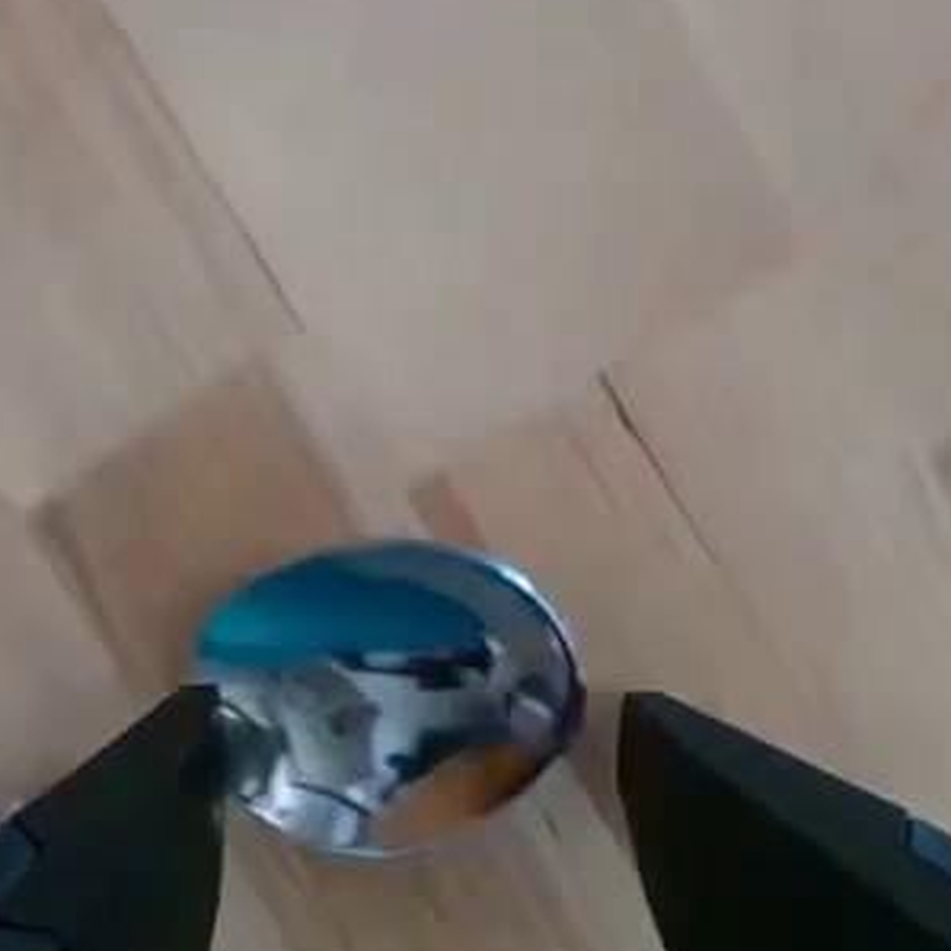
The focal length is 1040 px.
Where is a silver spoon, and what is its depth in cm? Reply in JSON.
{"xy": [394, 697], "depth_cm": 11.0}
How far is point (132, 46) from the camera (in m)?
0.112
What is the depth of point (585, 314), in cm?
10.5
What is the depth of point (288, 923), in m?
0.132
